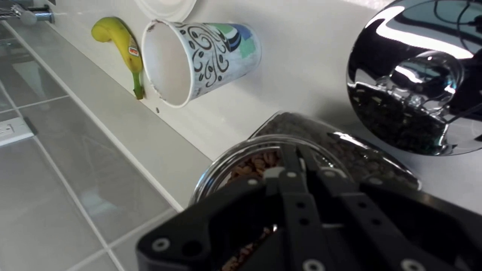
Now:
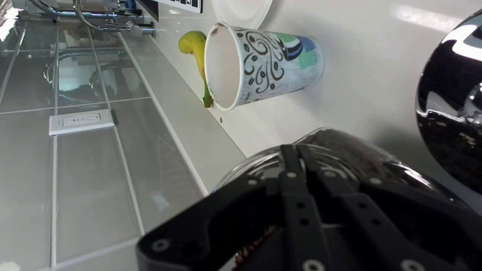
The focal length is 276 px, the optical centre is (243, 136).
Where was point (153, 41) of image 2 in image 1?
[52, 28]
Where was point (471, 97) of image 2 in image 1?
[390, 75]
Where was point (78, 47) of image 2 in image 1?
out of view
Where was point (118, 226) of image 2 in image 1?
[75, 244]
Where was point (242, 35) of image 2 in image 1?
[185, 32]
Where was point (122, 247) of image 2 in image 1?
[86, 264]
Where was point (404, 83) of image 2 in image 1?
[335, 64]
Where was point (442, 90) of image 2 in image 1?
[368, 66]
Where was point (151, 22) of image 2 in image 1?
[45, 5]
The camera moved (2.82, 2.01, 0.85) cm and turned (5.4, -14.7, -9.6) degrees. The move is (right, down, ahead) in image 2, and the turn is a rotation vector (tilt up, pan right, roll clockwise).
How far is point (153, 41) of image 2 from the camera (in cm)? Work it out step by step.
Same point in image 1: (52, 28)
Lens distortion: small
Without the rotation = (52, 28) rotated by (-5.4, 14.7, 9.6) degrees = (161, 47)
Parallax in x = 161 - 153 = 8 px, too small to triangulate
Depth: about 101.3 cm
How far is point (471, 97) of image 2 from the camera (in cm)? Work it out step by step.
Same point in image 1: (390, 75)
Lens distortion: small
Without the rotation = (390, 75) rotated by (-5.4, 14.7, 9.6) degrees = (503, 129)
Parallax in x = 503 - 471 = 32 px
Pixels from centre = 503 - 243 = 260 px
Depth = (focal length * move right - pixels from centre * move ahead) / parallax = (276 * 2.82 - 260 * 0.85) / 32 = (778.32 - 221) / 32 = 557.32 / 32 = 17.4 cm
